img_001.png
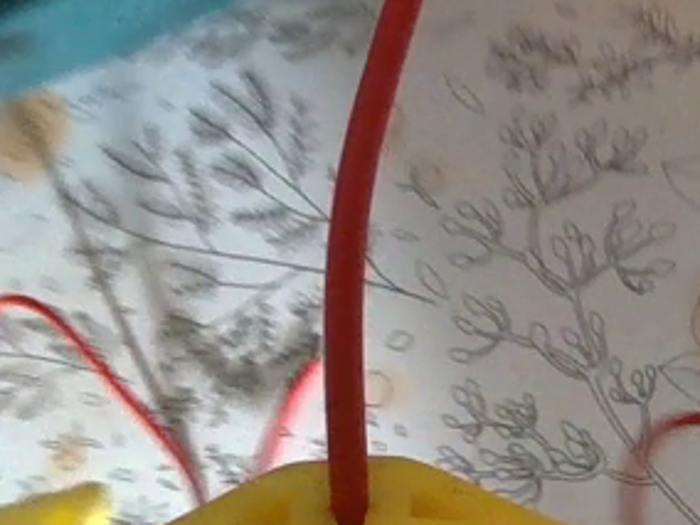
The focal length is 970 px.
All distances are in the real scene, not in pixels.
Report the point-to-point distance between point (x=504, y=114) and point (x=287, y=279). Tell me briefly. 72 mm
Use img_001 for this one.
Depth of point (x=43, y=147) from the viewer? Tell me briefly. Approximately 294 mm.
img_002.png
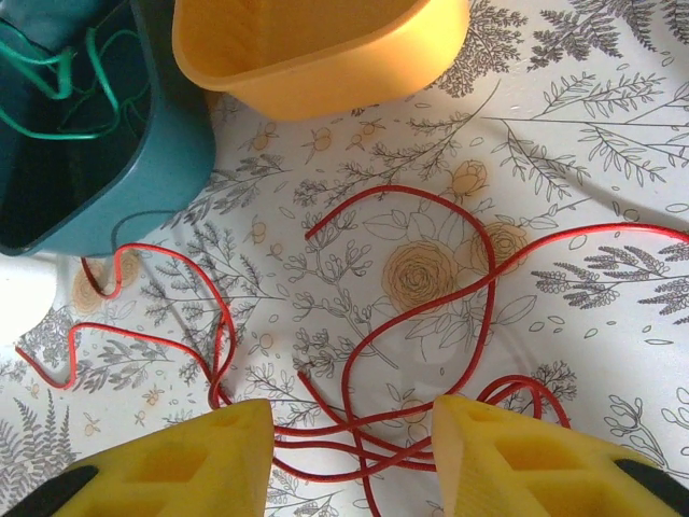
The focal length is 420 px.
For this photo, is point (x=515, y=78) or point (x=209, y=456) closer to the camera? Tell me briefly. Point (x=209, y=456) is in front.
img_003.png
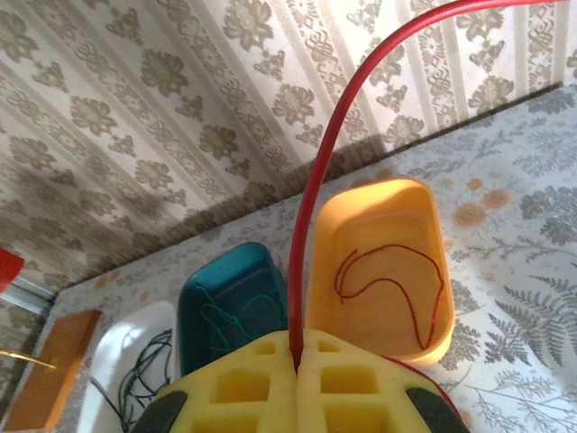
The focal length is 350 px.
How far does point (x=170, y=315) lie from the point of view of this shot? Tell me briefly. It's about 558 mm away.
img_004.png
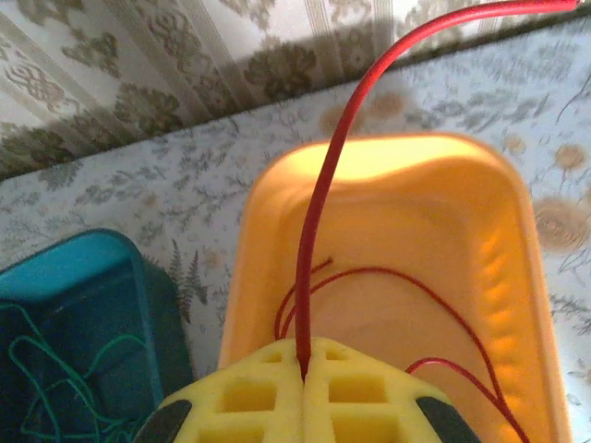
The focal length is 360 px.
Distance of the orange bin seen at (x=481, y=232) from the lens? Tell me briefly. Estimated at 233 mm.
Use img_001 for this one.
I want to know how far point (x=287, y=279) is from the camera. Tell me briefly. It's roughly 259 mm from the lens.
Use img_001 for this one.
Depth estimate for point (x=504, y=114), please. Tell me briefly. 239 mm.
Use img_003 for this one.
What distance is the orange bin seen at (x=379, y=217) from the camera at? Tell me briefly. 528 mm or so.
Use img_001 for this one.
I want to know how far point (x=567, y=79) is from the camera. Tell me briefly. Approximately 233 mm.
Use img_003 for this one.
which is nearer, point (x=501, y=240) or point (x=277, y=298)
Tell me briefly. The closer one is point (x=501, y=240).
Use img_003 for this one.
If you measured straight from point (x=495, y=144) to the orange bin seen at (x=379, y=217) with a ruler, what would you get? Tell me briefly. About 205 mm.
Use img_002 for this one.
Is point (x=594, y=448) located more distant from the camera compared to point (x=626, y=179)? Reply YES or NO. NO.
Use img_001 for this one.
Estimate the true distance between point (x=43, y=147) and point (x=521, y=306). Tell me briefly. About 155 mm.
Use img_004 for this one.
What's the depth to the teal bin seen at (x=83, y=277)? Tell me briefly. I'd estimate 297 mm.
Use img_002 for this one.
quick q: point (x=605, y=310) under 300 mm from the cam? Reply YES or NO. YES.
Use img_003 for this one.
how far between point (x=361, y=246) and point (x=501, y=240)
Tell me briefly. Looks like 180 mm.
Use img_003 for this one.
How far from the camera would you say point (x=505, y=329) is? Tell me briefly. Its depth is about 372 mm.
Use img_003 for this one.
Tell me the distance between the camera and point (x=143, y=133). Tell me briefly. 569 mm.
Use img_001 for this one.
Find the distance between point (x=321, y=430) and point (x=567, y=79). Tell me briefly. Roughly 108 mm.
